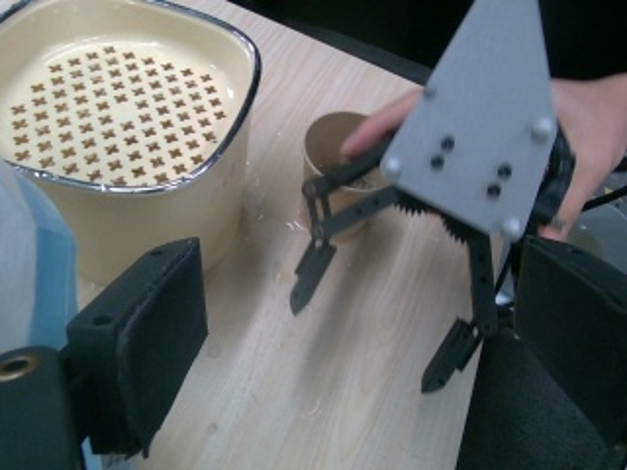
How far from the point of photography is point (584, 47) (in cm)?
112.5

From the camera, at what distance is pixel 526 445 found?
0.34 meters

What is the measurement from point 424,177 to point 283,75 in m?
0.33

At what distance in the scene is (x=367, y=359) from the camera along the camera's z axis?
0.30 meters

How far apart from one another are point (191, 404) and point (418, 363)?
0.516 ft

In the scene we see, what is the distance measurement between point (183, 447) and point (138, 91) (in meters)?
0.21

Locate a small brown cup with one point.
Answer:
(336, 163)

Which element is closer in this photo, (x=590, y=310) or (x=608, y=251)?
(x=590, y=310)

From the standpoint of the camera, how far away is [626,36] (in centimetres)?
106.4

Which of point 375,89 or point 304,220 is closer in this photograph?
point 304,220

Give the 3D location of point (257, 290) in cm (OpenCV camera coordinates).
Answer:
(-4.1, 4.1, 31.2)

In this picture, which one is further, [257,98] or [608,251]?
[608,251]

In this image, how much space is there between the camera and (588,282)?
0.218ft

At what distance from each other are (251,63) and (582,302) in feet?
0.74

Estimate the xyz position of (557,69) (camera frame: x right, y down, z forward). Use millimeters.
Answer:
(699, -475, 1199)

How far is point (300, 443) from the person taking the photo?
0.868 ft

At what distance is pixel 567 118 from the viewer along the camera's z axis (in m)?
0.21

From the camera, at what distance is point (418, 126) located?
149mm
